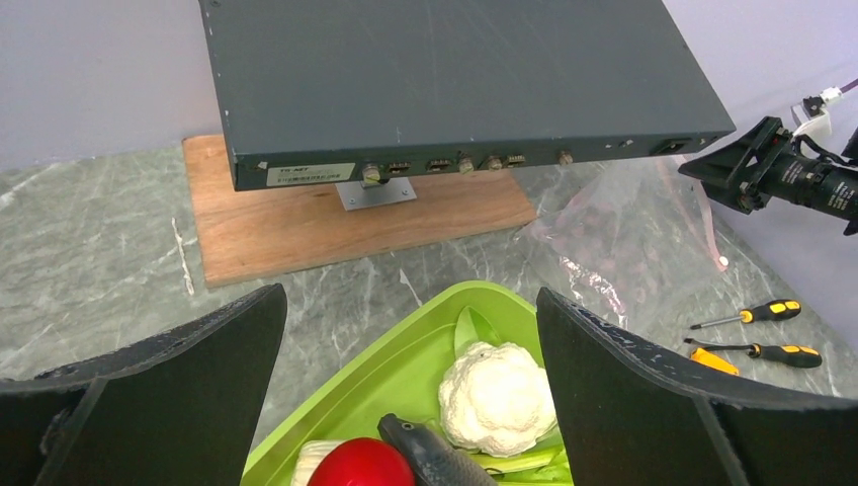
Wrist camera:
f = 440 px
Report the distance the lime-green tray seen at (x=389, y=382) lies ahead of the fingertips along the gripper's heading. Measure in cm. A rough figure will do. Counting only the direction the gripper points, the lime-green tray seen at (x=389, y=382) is ahead of the jaw tips by 9 cm.
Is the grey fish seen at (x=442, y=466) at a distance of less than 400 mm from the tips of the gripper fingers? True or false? True.
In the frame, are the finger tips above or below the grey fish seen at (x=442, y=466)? In the frame, the finger tips are above the grey fish seen at (x=442, y=466).
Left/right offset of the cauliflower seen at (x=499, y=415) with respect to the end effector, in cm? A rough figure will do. Measured sideways from the fingers, the position of the cauliflower seen at (x=499, y=415) is 7 cm to the right.
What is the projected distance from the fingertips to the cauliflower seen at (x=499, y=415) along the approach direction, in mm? The along-axis distance from the fingertips to the cauliflower seen at (x=499, y=415) works out to 45 mm.
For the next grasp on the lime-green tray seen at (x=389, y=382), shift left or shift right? In this image, the lime-green tray seen at (x=389, y=382) sits on the gripper's left.
